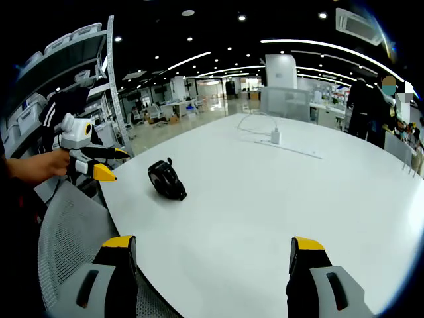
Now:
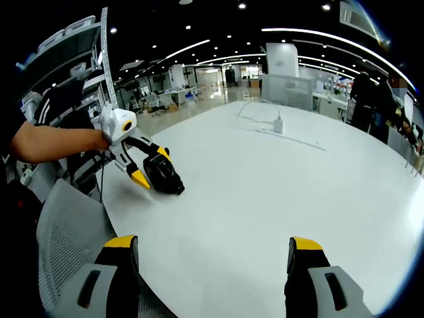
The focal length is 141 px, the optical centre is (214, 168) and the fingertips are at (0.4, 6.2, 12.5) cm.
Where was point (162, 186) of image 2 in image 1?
[166, 192]
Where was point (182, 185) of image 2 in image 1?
[184, 191]
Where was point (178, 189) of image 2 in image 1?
[181, 196]
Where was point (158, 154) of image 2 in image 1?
[163, 162]
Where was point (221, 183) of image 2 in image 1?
[221, 191]
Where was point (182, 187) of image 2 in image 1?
[184, 193]
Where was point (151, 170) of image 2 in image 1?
[156, 177]
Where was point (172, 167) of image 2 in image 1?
[176, 175]
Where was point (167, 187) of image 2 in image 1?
[170, 193]
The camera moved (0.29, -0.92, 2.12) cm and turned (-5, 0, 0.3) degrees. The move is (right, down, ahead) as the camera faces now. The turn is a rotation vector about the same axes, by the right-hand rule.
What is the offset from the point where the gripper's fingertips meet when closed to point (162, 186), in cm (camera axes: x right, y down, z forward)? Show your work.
Match in image 1: (166, 192)
Lens distortion: small
With the camera's turn undone = (166, 192) rotated by (5, 0, -0.3) degrees = (167, 180)
Parallax in y = 180 - 186 = -6 px, too small to triangulate
Estimated depth ~ 30.5 cm
Right of the camera ~ -11.8 cm
Down from the camera ~ 4.2 cm
Offset = (right, down, depth) - fingertips = (-11.8, 4.2, 30.5) - (0.4, 6.2, 12.5) = (-12.2, -2.0, 18.0) cm
Between the fingers? no
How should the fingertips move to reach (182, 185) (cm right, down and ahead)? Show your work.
Match in image 1: (184, 191)
Lens distortion: small
With the camera's turn undone = (184, 191) rotated by (5, 0, -0.3) degrees = (184, 179)
Parallax in y = 179 - 185 = -6 px, too small to triangulate
Estimated depth ~ 30.7 cm
Right of the camera ~ -7.2 cm
Down from the camera ~ 3.8 cm
Offset = (right, down, depth) - fingertips = (-7.2, 3.8, 30.7) - (0.4, 6.2, 12.5) = (-7.6, -2.4, 18.2) cm
Between the fingers? no
